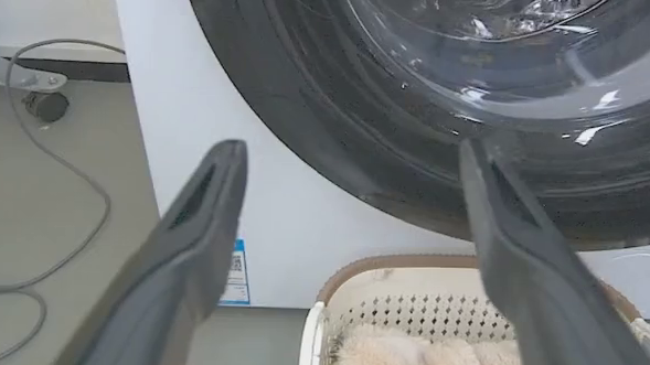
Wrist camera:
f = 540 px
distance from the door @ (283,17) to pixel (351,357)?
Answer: About 29.6cm, straight-line.
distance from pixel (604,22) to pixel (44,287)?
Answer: About 71.5cm, straight-line.
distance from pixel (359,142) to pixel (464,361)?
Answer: About 21.7cm, straight-line.
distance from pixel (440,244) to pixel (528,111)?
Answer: About 17.0cm, straight-line.
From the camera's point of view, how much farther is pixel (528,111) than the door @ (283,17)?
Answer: Approximately 7.7cm.
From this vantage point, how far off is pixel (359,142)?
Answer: Somewhere near 45.0cm.
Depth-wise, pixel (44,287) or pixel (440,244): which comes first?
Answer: I'd say pixel (440,244).
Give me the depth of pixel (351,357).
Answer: Pixel (351,357) sits about 49.0cm away.
